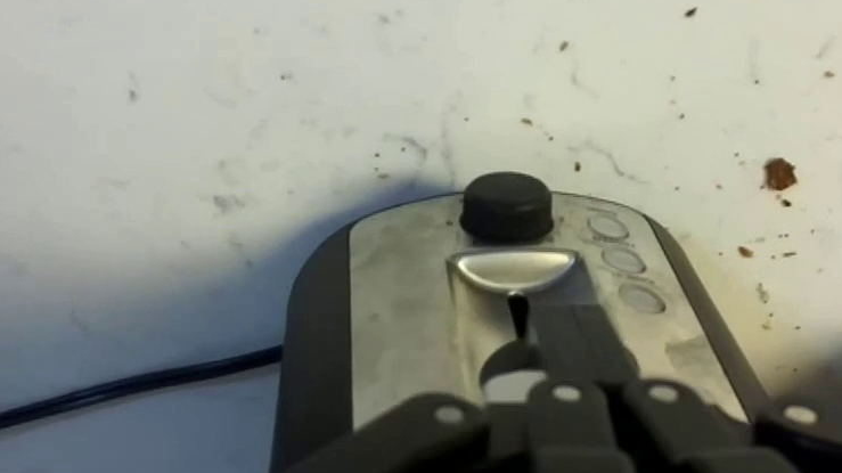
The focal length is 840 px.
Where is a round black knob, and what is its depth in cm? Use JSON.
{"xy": [508, 206], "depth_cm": 25.3}
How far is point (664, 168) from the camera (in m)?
0.300
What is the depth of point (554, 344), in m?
0.150
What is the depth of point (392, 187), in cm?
29.8
